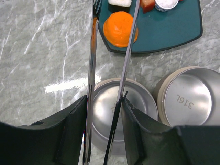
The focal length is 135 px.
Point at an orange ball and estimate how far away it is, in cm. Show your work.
Pixel: (117, 29)
Edge pixels: (113, 45), (120, 11)
Size in pixels = sqrt((120 - 113)^2 + (45 - 11)^2) = 35 px
Actual size: about 5.5 cm
Depth = focal length * actual size / size in pixels = 135 * 5.5 / 35 = 21.2 cm
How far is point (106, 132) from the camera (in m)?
0.237
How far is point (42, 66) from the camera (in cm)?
25.2
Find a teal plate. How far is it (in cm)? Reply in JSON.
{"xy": [172, 32], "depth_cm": 24.0}
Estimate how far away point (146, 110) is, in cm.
23.2
